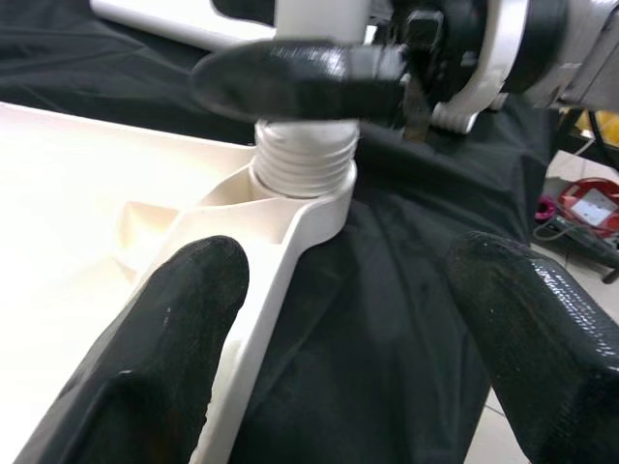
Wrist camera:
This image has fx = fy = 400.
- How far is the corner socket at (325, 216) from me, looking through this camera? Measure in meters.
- I'd say 0.205 meters.
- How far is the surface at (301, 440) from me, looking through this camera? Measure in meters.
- I'd say 0.156 meters.
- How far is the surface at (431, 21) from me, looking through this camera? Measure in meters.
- I'd say 0.120 meters.
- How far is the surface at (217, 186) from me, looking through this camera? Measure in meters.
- I'd say 0.205 meters.
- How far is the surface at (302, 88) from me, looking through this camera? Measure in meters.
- I'd say 0.117 meters.
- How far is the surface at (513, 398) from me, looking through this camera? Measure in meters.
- I'd say 0.072 meters.
